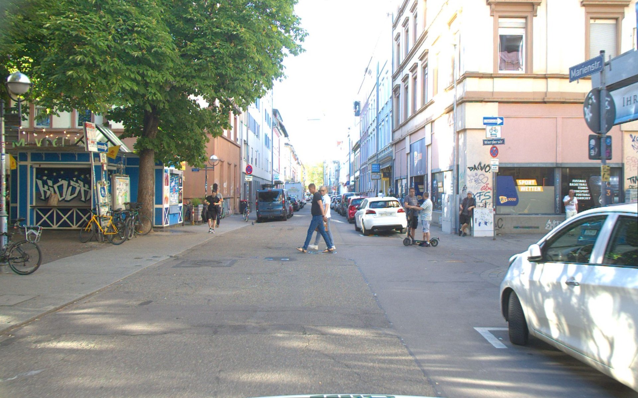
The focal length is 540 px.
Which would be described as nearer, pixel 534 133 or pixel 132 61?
pixel 132 61

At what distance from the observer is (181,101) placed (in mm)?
18838

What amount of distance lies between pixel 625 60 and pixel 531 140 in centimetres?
1388

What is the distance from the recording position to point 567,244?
4.90 meters

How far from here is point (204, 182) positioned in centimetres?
3220

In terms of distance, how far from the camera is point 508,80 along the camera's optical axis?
2063 centimetres

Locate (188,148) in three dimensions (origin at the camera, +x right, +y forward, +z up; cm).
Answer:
(-541, 2142, 179)

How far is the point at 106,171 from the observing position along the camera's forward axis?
20402 millimetres

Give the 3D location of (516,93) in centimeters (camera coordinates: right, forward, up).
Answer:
(739, 2064, 375)

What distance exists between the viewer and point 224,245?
16419mm

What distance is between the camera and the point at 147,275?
10.4 meters

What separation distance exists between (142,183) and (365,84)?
45425mm

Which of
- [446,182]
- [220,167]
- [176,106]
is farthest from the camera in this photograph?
[220,167]

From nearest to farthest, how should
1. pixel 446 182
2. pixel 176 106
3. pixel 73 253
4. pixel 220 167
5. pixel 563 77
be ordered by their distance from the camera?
pixel 73 253
pixel 176 106
pixel 563 77
pixel 446 182
pixel 220 167

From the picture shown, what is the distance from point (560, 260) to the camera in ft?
16.5

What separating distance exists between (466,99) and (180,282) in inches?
566

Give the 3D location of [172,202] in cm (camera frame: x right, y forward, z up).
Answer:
(-668, 2370, -27)

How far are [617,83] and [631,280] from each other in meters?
4.80

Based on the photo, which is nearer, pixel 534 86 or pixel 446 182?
pixel 534 86

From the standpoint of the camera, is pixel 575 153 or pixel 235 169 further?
pixel 235 169

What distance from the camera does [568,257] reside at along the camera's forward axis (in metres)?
4.84

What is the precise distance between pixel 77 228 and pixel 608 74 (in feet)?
62.5

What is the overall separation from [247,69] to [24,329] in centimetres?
1069
